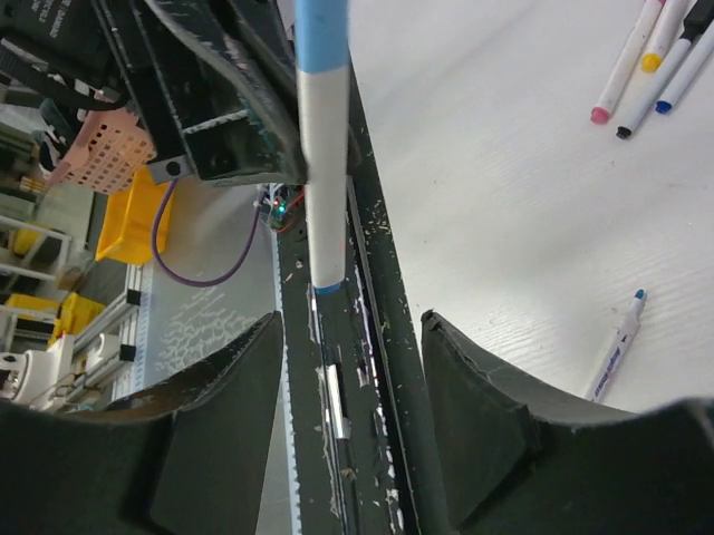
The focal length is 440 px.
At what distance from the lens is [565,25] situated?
36.2cm

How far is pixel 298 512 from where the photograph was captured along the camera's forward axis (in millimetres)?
403

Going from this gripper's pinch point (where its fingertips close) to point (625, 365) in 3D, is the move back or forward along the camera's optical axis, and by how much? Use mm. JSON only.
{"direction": "forward", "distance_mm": 117}

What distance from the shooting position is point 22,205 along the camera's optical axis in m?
4.593

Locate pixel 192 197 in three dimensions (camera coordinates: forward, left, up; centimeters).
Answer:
(77.1, 29.2, 12.6)

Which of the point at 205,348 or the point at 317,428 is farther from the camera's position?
the point at 205,348

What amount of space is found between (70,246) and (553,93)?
15.734 feet

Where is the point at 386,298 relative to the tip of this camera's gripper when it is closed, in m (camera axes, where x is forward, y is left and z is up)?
(0.272, -0.030, -0.011)

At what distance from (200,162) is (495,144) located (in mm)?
280

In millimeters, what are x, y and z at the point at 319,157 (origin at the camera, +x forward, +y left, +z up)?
(122, 10, 31)

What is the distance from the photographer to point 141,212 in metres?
0.756

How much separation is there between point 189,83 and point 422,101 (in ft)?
1.090

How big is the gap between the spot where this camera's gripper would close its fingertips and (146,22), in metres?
0.132

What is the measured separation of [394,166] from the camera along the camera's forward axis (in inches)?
17.82

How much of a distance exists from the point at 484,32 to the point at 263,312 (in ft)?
1.262

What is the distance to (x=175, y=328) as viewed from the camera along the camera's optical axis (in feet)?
2.201

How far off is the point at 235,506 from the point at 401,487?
11.51 inches

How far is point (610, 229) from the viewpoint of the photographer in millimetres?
294

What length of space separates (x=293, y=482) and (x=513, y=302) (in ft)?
0.886

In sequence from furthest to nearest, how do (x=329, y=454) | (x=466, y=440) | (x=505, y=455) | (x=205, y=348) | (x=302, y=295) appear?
(x=205, y=348)
(x=302, y=295)
(x=329, y=454)
(x=466, y=440)
(x=505, y=455)

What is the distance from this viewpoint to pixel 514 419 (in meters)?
0.063

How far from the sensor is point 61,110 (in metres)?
0.792

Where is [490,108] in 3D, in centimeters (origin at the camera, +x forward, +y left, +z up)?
(39.1, -12.0, 14.5)

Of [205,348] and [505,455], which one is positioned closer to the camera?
[505,455]

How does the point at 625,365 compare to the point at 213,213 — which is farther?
the point at 213,213

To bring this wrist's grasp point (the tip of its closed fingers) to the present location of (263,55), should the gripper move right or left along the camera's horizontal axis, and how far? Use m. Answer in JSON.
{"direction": "left", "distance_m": 0.029}

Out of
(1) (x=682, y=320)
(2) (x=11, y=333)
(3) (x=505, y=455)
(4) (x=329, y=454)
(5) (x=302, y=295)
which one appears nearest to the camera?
(3) (x=505, y=455)
